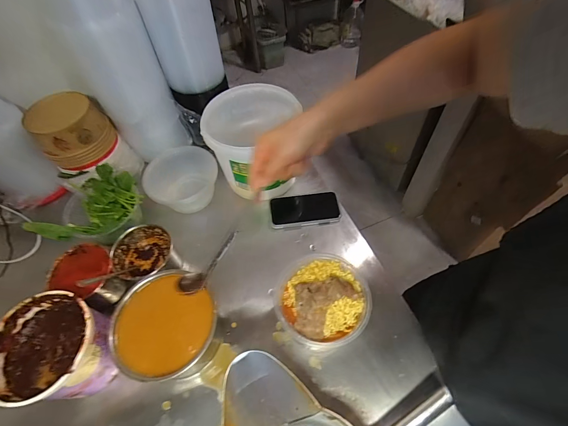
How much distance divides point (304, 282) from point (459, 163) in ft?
3.19

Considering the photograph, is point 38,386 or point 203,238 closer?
point 38,386

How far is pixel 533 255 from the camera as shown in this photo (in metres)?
0.25

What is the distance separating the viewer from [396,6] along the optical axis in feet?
4.07

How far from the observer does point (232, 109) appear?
723 mm

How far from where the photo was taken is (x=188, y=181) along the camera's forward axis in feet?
2.53

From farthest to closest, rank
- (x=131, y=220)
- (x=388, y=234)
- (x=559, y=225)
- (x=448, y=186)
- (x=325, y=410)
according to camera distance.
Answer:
(x=388, y=234) > (x=448, y=186) > (x=131, y=220) > (x=325, y=410) > (x=559, y=225)

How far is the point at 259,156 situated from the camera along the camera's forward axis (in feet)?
1.28

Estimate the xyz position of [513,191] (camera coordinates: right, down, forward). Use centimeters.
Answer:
(80.2, -7.6, 103.9)

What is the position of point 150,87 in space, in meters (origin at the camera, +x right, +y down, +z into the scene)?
(-0.323, -0.303, 0.720)

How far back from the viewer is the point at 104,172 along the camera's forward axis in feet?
2.29

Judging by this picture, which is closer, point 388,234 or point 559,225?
point 559,225

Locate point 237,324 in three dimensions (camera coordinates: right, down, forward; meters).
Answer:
(-0.092, 0.217, 0.581)

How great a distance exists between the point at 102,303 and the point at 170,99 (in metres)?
0.51

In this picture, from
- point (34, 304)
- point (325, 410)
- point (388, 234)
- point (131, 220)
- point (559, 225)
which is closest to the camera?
point (559, 225)

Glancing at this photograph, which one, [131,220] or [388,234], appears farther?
[388,234]

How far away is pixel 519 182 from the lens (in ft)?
3.27

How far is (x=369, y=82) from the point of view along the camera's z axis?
14.43 inches

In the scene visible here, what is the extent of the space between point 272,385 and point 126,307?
0.912 feet

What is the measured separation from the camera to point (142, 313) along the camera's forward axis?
0.51 meters

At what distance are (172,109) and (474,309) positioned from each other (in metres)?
0.78

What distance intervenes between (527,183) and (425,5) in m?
0.86

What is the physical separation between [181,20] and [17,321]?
659 mm
